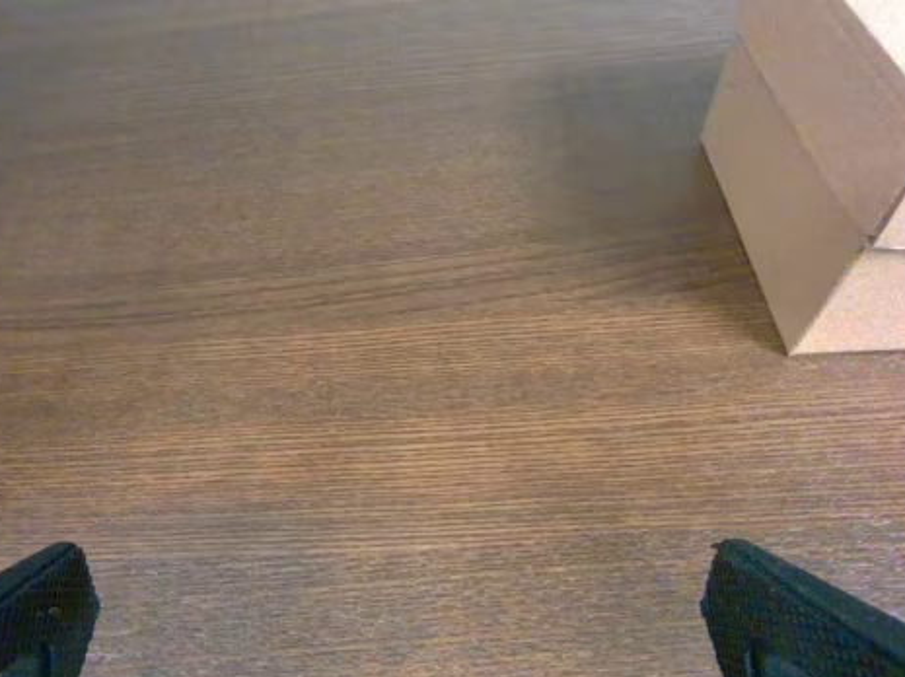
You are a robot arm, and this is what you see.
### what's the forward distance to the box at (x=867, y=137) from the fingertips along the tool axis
The box at (x=867, y=137) is 12.3 cm ahead.

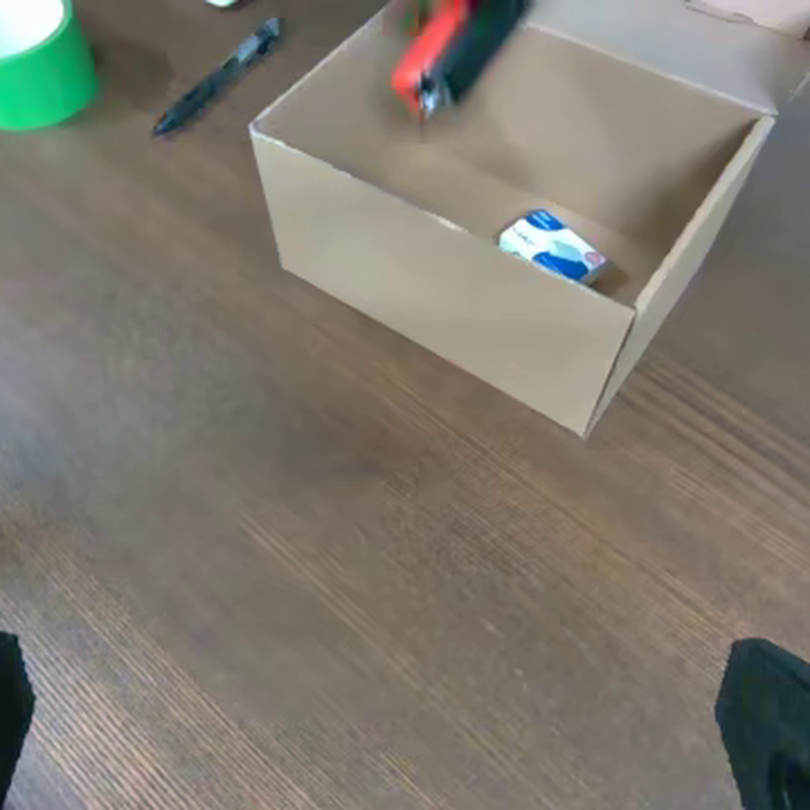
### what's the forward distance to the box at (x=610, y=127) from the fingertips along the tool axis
The box at (x=610, y=127) is 32.6 cm ahead.

